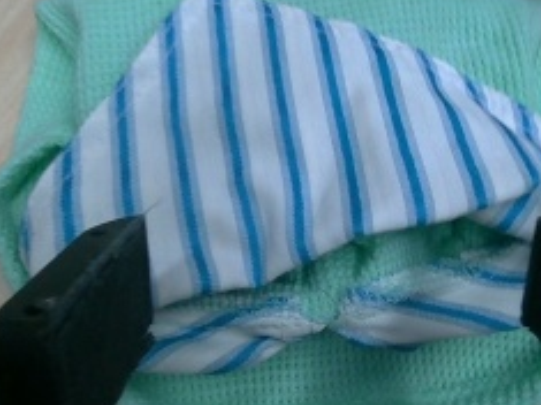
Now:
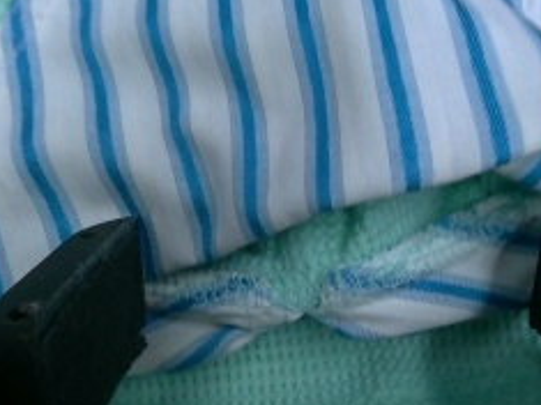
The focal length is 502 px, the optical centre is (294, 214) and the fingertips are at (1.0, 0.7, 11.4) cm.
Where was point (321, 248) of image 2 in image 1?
[340, 274]
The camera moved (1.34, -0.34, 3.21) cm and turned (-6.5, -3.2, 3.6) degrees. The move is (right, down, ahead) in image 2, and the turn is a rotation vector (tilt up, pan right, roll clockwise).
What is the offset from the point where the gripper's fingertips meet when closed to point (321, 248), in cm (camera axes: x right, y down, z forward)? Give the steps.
Match in image 1: (340, 274)
Lens distortion: small
Corrected for the turn = (340, 274) rotated by (6.5, 3.2, -3.6) degrees = (370, 213)
Parallax in x = 370 - 321 = 49 px
Pixels from centre = 370 - 294 = 76 px
Depth = (focal length * move right - pixels from centre * move ahead) / parallax = (502 * 1.34 - 76 * 3.21) / 49 = (672.68 - 243.96) / 49 = 428.72 / 49 = 8.7 cm
Right of the camera = (x - centre x) * depth / focal length = (321 - 294) * 8.7 / 502 = 0.5 cm
Down from the camera = (y - centre y) * depth / focal length = (248 - 214) * 8.7 / 502 = 0.6 cm
From the fingertips = (right, down, depth) - fingertips = (0.5, 0.6, 8.7) - (1.0, 0.7, 11.4) = (-0.5, -0.1, -2.7) cm
If I closed now, would that point be between the fingertips? yes
